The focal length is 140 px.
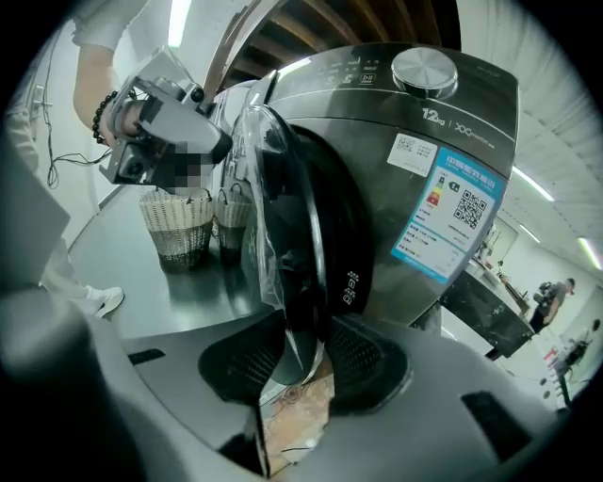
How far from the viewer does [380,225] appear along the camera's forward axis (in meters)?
0.130

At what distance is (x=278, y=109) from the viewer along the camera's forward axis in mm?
198

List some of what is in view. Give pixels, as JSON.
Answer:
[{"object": "dark grey front-loading washing machine", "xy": [425, 123]}]

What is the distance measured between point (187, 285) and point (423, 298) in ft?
2.961

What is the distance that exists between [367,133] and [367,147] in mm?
16

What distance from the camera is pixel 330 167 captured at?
0.510 ft

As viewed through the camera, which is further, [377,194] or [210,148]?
[377,194]

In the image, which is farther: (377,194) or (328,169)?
(328,169)

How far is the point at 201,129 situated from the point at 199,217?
0.697 metres

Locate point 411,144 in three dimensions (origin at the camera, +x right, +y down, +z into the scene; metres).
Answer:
(0.099, -0.088, 0.095)

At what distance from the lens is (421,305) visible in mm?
114

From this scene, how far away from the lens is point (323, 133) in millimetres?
153

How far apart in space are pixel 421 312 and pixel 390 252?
0.076 meters

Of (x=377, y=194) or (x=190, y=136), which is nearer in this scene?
(x=190, y=136)

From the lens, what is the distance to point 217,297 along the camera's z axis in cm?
62.2

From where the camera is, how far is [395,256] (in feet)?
0.409

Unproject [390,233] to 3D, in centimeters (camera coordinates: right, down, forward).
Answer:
(8.5, -0.7, 12.4)

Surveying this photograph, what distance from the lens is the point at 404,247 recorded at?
11.7 cm
